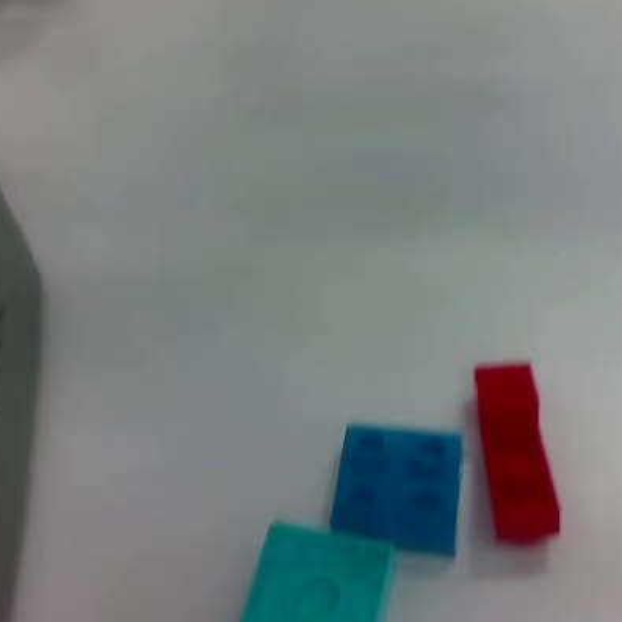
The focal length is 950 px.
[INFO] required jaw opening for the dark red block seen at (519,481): 1.5 cm
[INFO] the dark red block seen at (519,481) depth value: 24.0 cm
